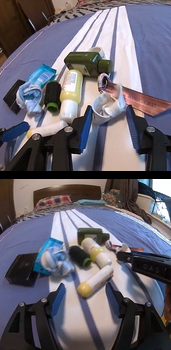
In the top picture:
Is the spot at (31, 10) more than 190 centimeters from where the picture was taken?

No.

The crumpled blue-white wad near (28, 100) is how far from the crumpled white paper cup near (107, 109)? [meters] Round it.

0.13 meters.

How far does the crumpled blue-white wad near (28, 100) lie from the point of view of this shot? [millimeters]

166 millimeters.

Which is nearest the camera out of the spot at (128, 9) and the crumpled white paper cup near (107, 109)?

The crumpled white paper cup near (107, 109).

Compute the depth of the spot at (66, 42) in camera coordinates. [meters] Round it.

0.35 meters.

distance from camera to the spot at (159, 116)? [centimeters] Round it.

10 centimeters.

